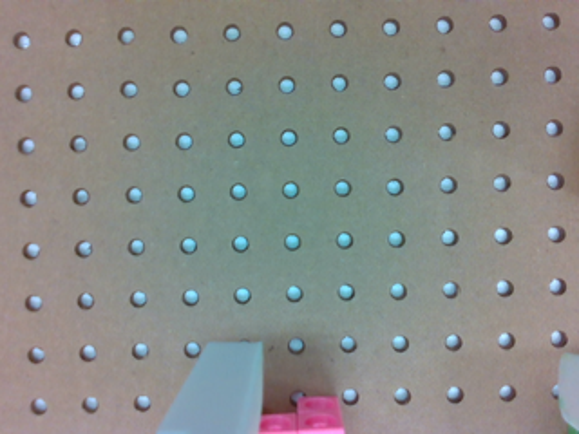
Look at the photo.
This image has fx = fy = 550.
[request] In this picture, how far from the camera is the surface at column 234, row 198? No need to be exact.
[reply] Roughly 266 mm.
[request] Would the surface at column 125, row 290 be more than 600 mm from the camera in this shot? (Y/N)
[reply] N
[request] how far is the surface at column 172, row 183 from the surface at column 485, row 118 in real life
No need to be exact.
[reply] That's roughly 152 mm.
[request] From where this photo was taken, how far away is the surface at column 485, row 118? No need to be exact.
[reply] I'd estimate 265 mm.
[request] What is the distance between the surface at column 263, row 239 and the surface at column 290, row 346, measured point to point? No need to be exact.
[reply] Estimated: 53 mm.
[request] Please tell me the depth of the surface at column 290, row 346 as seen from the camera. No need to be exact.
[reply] It's about 269 mm away.
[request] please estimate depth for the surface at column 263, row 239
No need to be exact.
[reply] Close to 265 mm.
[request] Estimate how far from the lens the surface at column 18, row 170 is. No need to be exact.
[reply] That's 266 mm.
